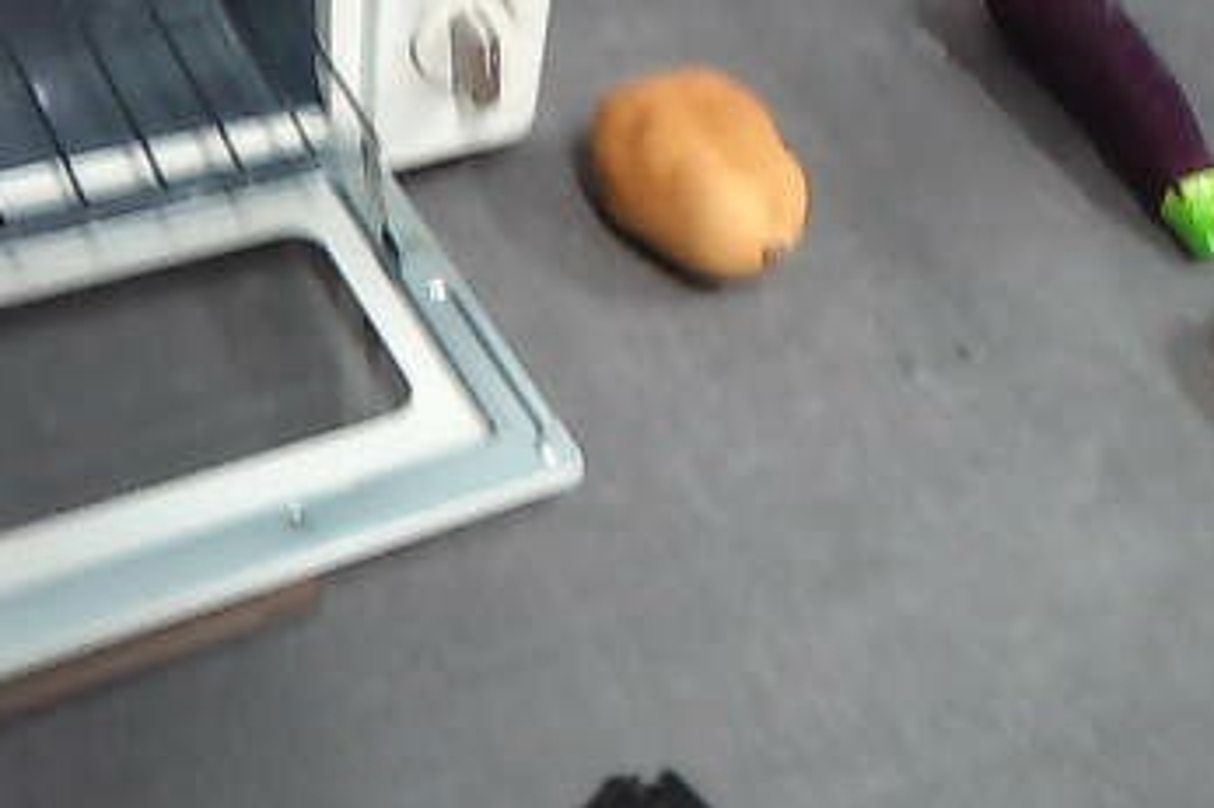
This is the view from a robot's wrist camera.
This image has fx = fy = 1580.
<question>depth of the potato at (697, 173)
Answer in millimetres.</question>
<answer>549</answer>
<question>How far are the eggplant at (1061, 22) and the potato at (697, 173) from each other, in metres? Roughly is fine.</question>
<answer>0.21</answer>
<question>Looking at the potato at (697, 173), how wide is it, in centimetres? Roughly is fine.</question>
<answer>7</answer>
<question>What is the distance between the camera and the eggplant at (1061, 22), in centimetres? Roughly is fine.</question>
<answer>67</answer>
